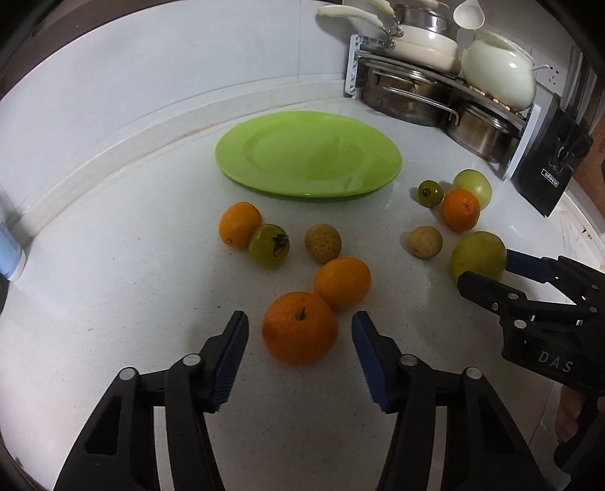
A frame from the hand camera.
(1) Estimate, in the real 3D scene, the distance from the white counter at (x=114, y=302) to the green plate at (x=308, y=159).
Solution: Around 245 mm.
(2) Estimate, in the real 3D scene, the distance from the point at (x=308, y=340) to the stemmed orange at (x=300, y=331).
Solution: Around 6 mm.
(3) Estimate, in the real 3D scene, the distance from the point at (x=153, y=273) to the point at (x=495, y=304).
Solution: Around 244 mm.
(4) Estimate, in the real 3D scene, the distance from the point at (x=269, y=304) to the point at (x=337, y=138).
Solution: Around 246 mm.
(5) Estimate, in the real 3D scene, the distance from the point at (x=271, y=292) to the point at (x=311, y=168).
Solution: Around 148 mm.
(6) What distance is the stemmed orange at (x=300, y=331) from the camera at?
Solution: That's 110 mm.
